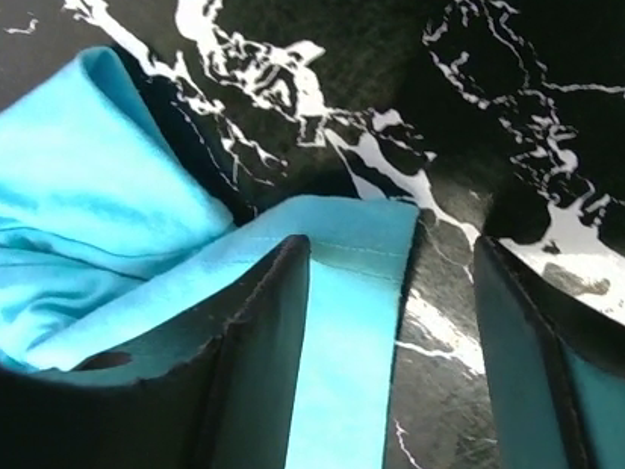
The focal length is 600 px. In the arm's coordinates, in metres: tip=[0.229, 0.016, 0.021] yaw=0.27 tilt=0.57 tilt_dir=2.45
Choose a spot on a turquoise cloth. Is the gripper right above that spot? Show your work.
Turquoise cloth: pixel (62, 235)
Spot straight below the gripper: (399, 237)
Error right in the picture ≈ -0.116 m
Error up in the picture ≈ -0.017 m
Picture right, in the arm's axes = (cos(yaw), sin(yaw)) = (cos(0.27), sin(0.27)) = (0.964, 0.267)
Picture up, in the arm's axes = (-sin(yaw), cos(yaw)) = (-0.267, 0.964)
Move = error right × picture right + error up × picture up = -0.116 × (0.964, 0.267) + (-0.017) × (-0.267, 0.964) = (-0.107, -0.047) m
Goal = tip + move = (0.229, 0.016) + (-0.107, -0.047) = (0.122, -0.031) m
Distance to move = √((-0.107)² + (-0.047)²) = 0.117 m
Lined up (within 0.02 m)? 0.117 ≥ 0.02, so no
